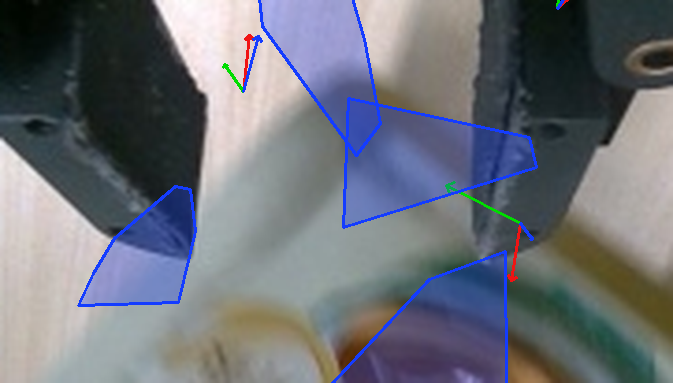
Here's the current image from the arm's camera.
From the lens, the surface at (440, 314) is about 14.2 cm away.
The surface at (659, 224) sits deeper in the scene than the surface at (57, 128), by 11.3 cm.
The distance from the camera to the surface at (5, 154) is 21.7 cm.
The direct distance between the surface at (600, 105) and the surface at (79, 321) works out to 20.2 cm.
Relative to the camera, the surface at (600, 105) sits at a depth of 7.2 cm.
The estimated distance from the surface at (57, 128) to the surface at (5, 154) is 15.1 cm.
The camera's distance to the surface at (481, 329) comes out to 14.1 cm.
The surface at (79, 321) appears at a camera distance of 24.2 cm.
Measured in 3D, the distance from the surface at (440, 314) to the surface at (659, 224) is 7.9 cm.
